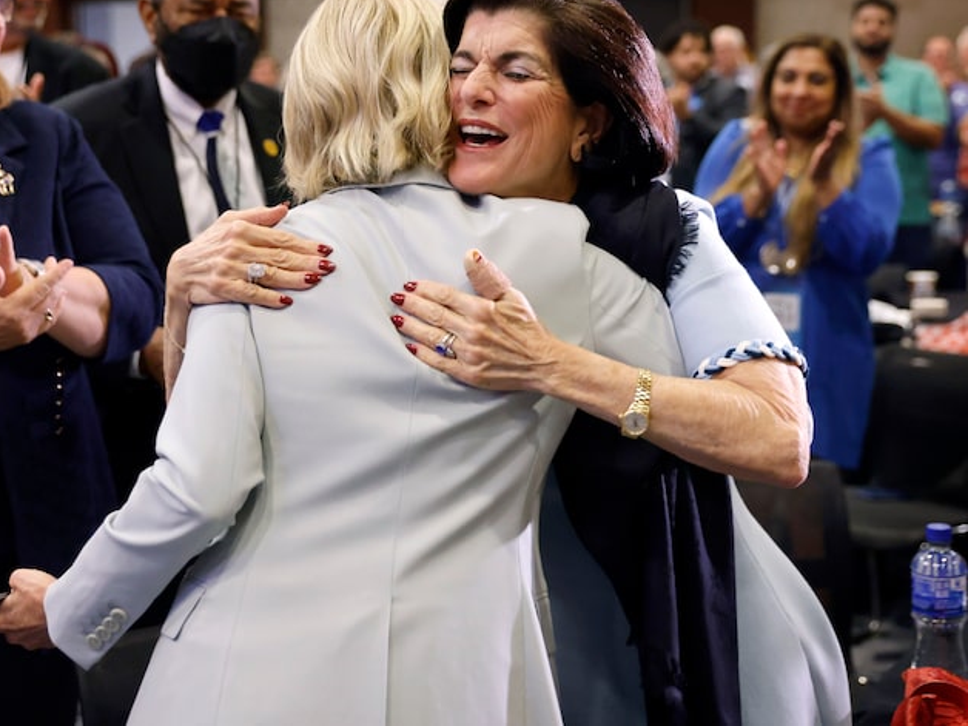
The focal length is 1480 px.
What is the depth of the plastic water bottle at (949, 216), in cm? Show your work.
Edge pixels: (947, 179), (947, 244)
True size ≈ 37.4 cm
Size in pixels = 244 − 179 = 65 px
Depth = focal length × true size / size in pixels = 1480 × 37.4 / 65 = 851.6 cm
